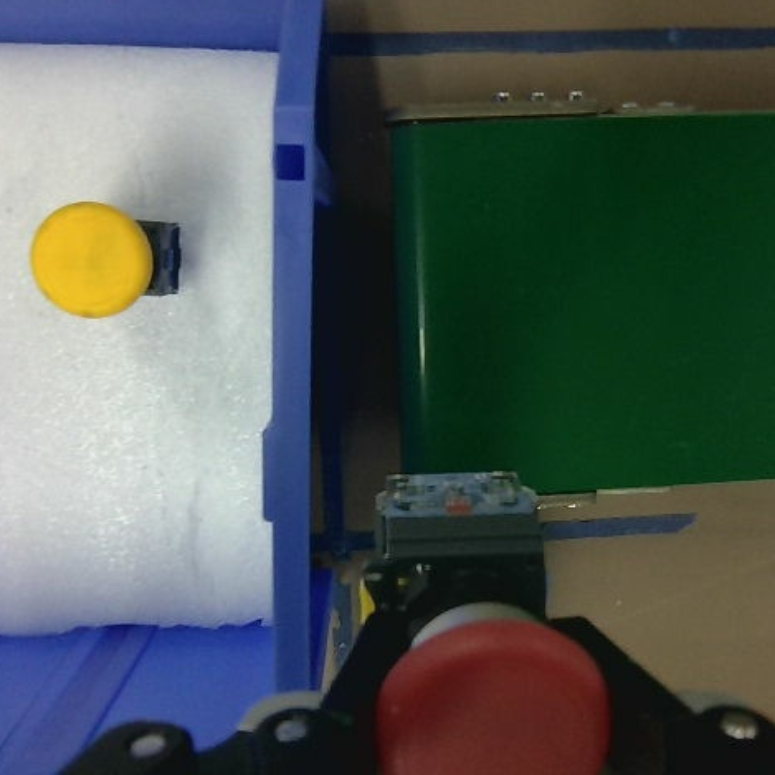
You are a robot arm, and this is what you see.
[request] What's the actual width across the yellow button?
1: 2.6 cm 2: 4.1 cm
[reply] 2
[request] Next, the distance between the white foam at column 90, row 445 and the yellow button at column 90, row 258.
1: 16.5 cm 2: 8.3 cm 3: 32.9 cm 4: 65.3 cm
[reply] 2
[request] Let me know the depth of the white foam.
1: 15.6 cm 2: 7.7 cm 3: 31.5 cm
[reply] 3
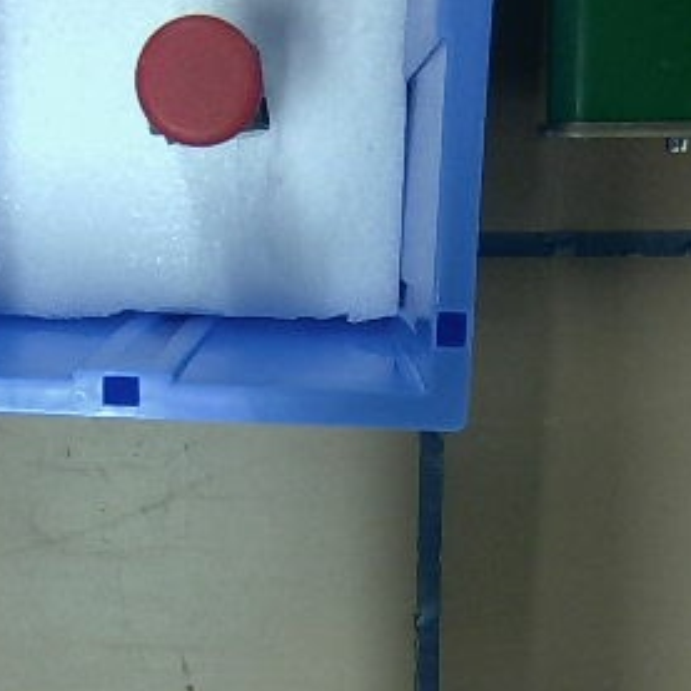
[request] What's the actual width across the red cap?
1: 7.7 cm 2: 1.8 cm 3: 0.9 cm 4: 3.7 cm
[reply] 4
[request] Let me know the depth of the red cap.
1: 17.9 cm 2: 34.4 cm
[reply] 2
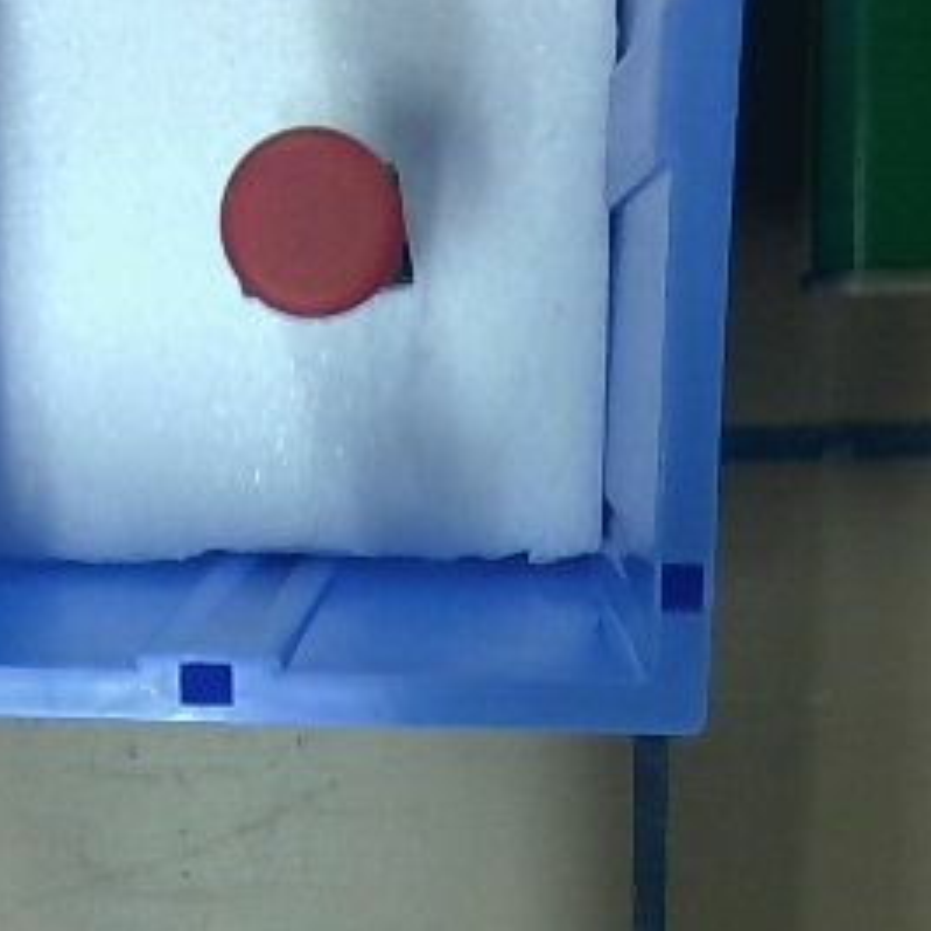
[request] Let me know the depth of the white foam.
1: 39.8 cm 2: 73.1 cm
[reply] 1
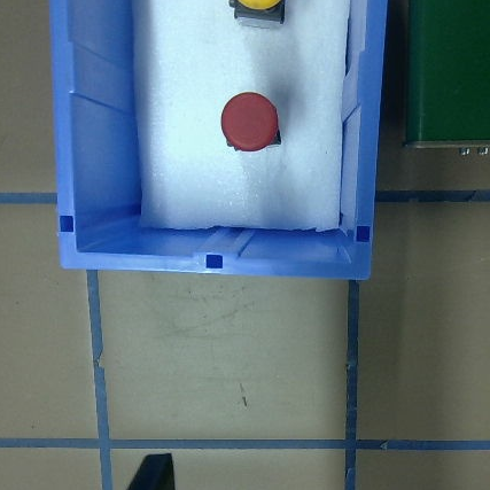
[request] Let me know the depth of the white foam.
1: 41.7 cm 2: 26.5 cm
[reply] 1
